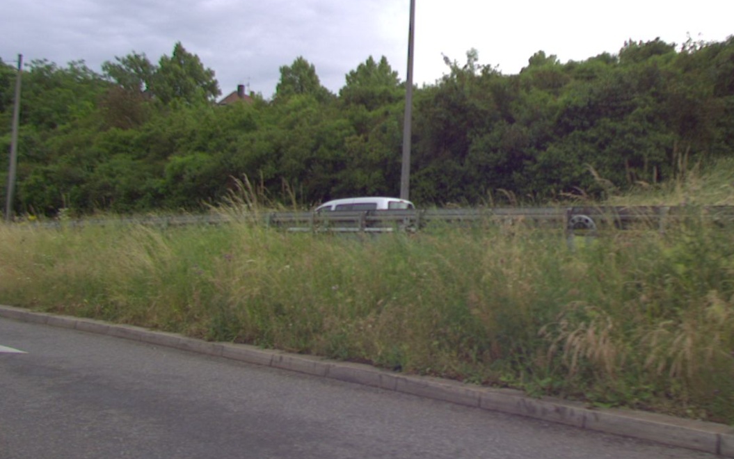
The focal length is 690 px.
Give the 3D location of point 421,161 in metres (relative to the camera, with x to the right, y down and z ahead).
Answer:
(2.48, -2.92, 30.43)

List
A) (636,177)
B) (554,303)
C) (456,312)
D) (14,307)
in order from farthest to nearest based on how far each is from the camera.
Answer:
1. (636,177)
2. (14,307)
3. (456,312)
4. (554,303)

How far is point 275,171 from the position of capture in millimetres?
36808

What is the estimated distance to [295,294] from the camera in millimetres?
8259

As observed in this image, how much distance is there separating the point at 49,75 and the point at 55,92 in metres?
1.75

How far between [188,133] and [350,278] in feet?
131

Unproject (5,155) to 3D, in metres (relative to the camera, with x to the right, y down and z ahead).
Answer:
(-26.02, -5.29, 54.42)

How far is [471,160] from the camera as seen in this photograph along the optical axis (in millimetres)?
28887

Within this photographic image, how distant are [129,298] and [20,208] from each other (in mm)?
42397

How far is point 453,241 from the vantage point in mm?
8057

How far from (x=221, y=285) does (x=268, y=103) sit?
140ft

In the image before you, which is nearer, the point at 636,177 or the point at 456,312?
the point at 456,312

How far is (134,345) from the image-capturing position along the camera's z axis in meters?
10.1

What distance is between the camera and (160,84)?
73.5 m

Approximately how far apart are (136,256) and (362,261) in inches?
225

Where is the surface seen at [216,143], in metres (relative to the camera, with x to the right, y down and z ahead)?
(-9.20, -5.20, 44.70)

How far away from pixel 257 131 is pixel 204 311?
117ft

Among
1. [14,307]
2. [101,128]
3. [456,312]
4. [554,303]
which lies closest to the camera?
[554,303]

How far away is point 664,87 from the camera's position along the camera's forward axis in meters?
26.3

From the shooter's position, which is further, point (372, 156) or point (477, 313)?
point (372, 156)

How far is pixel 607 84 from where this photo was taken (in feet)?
91.7

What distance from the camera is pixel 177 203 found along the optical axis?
4045 centimetres

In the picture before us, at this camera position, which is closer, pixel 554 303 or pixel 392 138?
pixel 554 303
